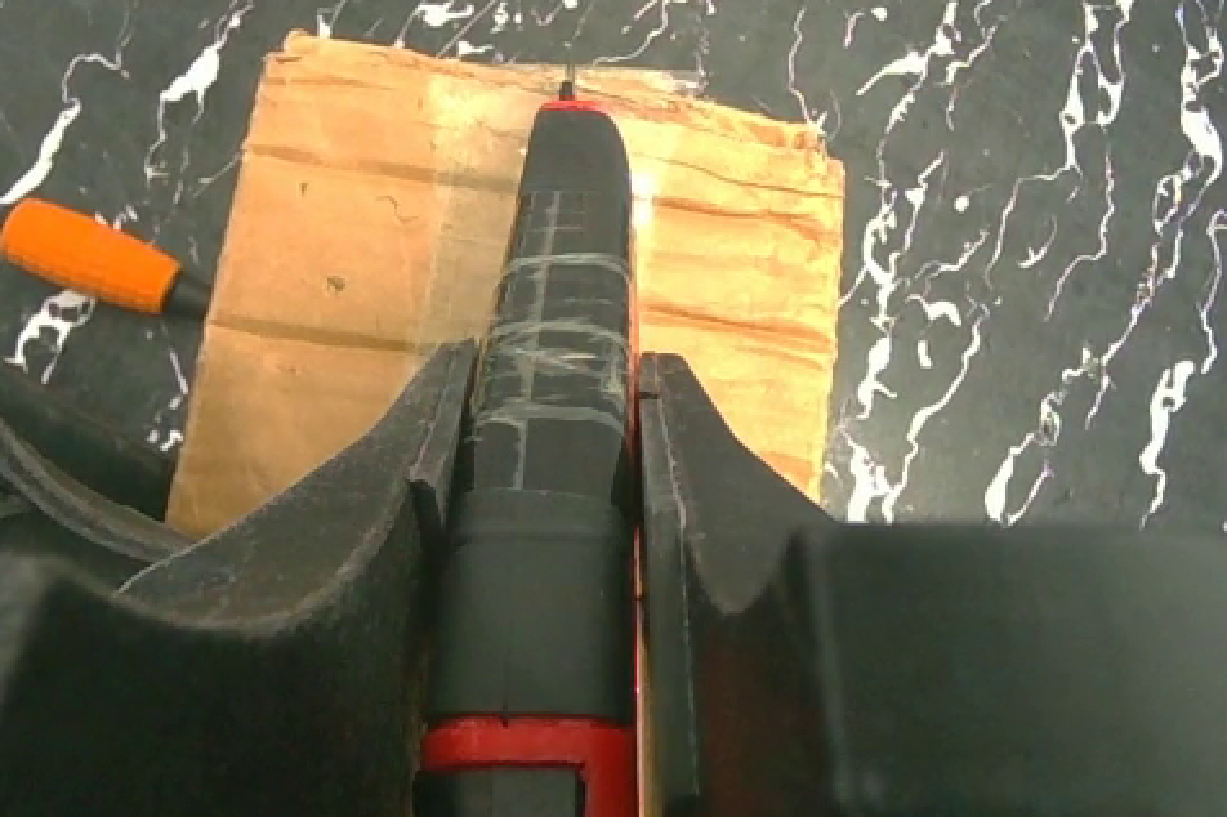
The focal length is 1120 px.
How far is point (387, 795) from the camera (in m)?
0.082
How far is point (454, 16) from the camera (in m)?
0.465
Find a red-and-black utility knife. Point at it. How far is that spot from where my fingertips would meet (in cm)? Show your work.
Where the fingertips would meet: pixel (561, 378), depth ≈ 14.9 cm
Red-and-black utility knife: pixel (524, 787), depth ≈ 8.9 cm
Forward = object depth - fingertip depth = 8.9 - 14.9 = -6.0 cm
Right of the fingertips ≈ 0.0 cm
Down from the fingertips ≈ 2.6 cm
Straight-line distance = sqrt(forward^2 + right^2 + down^2) = sqrt((-6.0)^2 + 0.0^2 + 2.6^2) = 6.5 cm
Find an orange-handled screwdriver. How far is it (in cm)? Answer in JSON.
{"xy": [60, 246], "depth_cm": 41.1}
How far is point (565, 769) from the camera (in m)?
0.090
